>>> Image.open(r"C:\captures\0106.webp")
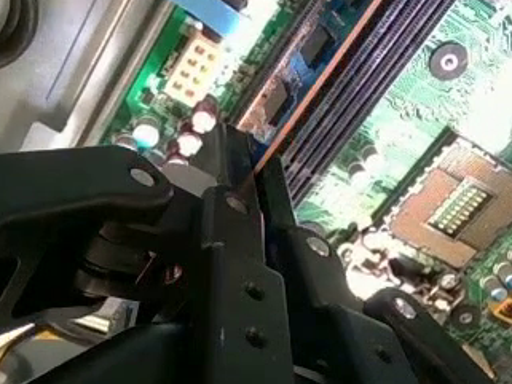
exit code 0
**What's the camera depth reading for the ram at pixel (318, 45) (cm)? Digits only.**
18.7

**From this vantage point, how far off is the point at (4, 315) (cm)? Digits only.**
9.2

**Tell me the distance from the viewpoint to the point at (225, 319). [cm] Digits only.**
8.2

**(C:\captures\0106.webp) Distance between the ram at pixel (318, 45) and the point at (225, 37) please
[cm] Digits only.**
3.4

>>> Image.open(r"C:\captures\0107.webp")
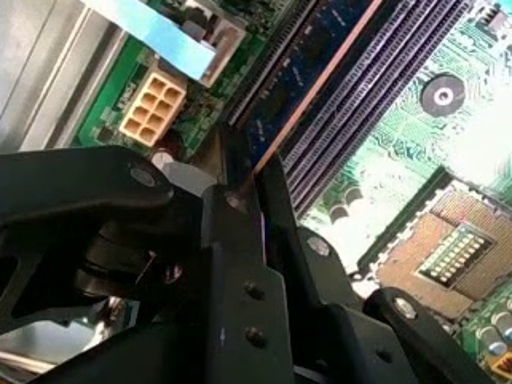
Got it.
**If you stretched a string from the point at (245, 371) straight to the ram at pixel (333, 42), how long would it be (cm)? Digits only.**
9.2

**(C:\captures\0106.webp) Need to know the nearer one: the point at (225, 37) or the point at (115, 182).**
point at (115, 182)

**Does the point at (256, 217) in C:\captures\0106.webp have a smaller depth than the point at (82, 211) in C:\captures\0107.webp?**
no

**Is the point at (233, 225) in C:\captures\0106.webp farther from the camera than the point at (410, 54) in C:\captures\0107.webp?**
no

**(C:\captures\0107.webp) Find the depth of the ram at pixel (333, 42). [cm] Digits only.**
14.6

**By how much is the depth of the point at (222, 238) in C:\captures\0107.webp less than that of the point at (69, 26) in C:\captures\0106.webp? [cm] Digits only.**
9.0

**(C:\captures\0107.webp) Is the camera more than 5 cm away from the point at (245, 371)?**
yes

